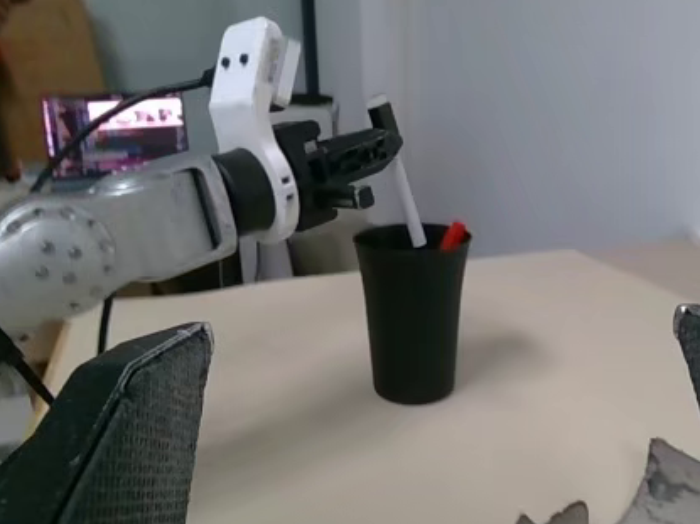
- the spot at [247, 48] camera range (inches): 14.7
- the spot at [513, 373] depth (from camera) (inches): 19.6
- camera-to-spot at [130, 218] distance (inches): 12.6
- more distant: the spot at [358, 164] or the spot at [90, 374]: spot at [358, 164]
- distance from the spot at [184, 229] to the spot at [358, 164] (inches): 5.0
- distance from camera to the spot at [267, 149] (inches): 14.5
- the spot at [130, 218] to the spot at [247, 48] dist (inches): 4.8
